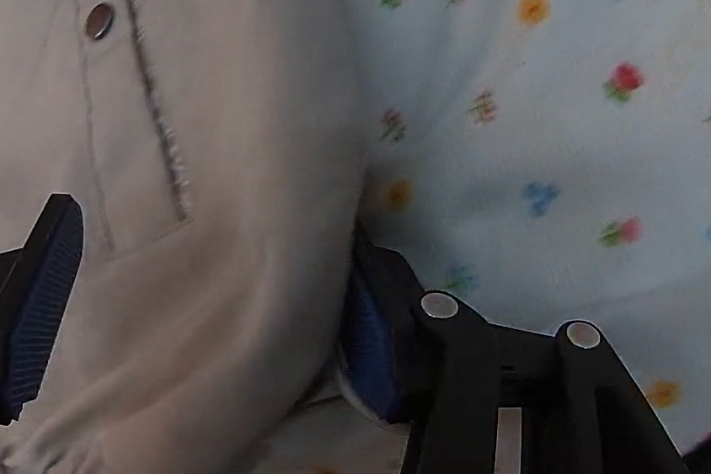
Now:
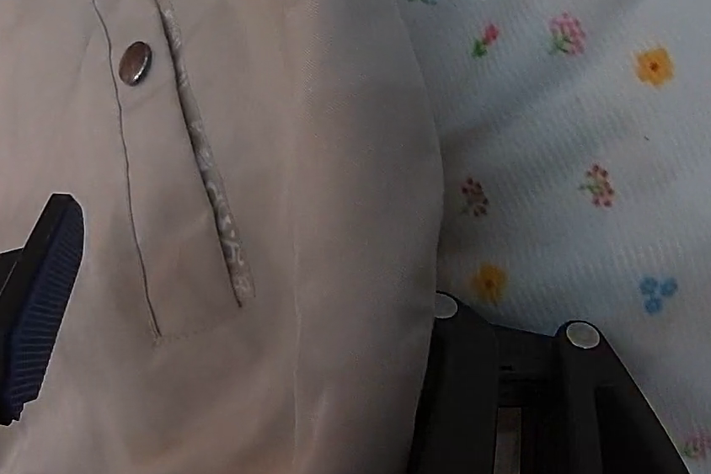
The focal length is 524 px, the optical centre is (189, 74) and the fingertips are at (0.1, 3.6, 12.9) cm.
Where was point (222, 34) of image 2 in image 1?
out of view
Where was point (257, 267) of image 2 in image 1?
[199, 187]
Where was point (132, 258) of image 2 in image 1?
[91, 187]
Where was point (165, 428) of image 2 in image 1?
[115, 342]
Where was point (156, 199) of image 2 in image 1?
[113, 135]
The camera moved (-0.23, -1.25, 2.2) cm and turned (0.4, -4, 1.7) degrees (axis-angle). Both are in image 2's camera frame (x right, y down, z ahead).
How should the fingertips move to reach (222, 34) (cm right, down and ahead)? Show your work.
Same point in image 1: out of view, so can't triangulate
Estimated depth ~ 13.9 cm
Right of the camera = (x - centre x) * depth / focal length = (222 - 189) * 13.9 / 524 = 0.9 cm
Down from the camera = (y - centre y) * depth / focal length = (34 - 74) * 13.9 / 524 = -1.1 cm
Offset = (right, down, depth) - fingertips = (0.9, -1.1, 13.9) - (0.1, 3.6, 12.9) = (0.8, -4.7, 1.0) cm
Between the fingers? no
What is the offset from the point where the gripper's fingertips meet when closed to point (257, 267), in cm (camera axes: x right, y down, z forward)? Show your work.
Same point in image 1: (199, 187)
Lens distortion: too large to triangulate
Estimated depth ~ 11.0 cm
Right of the camera ~ 1.5 cm
Down from the camera ~ 4.3 cm
Offset = (right, down, depth) - fingertips = (1.5, 4.3, 11.0) - (0.1, 3.6, 12.9) = (1.4, 0.7, -1.9) cm
Between the fingers? yes
